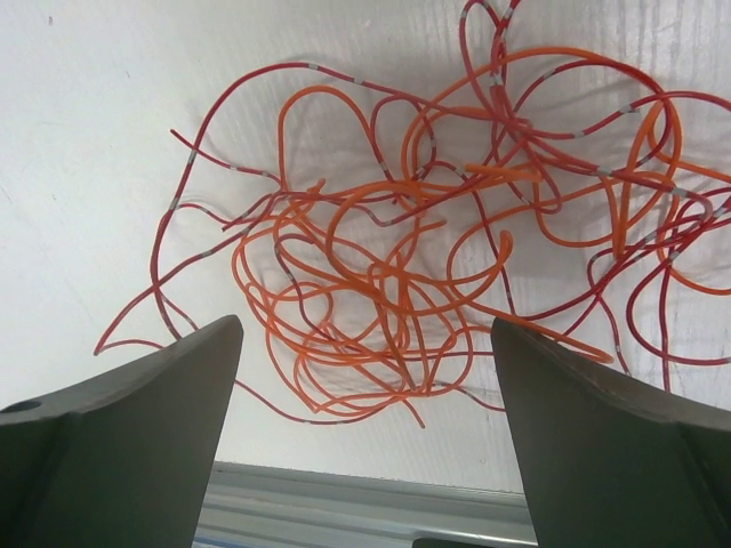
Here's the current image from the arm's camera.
relative depth the spot at (80, 200) wrt the spot at (665, 333): 0.06 meters
